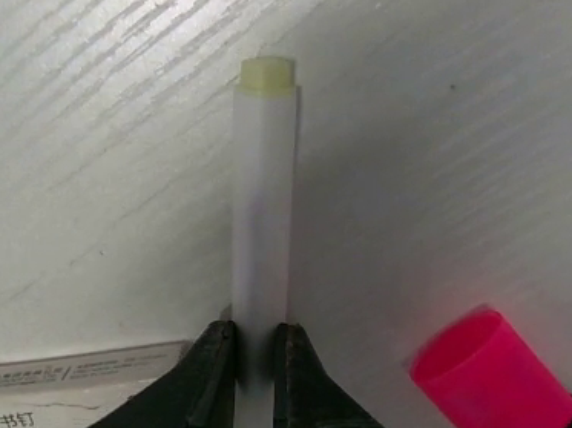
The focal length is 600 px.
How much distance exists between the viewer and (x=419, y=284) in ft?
0.467

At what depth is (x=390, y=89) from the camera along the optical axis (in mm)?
129

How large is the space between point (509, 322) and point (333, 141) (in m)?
0.062

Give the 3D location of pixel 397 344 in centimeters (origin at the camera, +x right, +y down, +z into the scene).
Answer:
(2.8, 3.2, 14.7)

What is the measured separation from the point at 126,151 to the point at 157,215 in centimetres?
1.6

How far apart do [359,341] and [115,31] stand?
0.089m

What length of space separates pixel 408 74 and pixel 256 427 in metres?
0.095

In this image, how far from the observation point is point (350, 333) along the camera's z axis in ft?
0.480

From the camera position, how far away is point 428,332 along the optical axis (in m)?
0.146

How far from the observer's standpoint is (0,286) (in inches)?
5.66

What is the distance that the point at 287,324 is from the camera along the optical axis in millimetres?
138

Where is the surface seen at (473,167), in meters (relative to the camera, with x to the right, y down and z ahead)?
(0.041, -0.010, 0.133)

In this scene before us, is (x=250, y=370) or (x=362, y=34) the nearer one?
(x=362, y=34)

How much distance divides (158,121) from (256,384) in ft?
0.223

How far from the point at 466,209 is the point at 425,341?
3.5 centimetres

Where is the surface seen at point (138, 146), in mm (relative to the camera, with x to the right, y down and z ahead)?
(-32, -15, 133)

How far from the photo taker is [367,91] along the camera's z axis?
12.9cm

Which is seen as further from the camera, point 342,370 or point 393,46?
point 342,370

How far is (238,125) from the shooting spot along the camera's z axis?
13.0 cm

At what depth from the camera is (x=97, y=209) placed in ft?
0.451

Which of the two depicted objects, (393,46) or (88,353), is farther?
(88,353)
